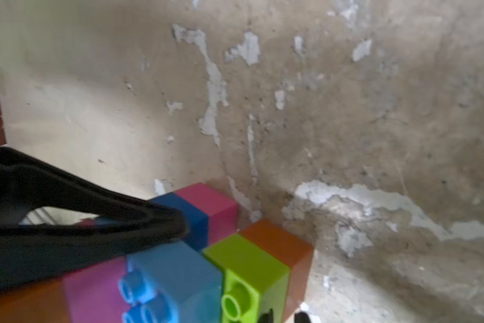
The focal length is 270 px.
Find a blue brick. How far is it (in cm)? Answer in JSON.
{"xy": [170, 284], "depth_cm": 9.5}
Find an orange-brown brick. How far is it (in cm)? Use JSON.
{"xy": [294, 252], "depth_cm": 11.9}
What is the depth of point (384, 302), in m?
0.110
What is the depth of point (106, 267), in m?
0.102
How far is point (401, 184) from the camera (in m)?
0.098
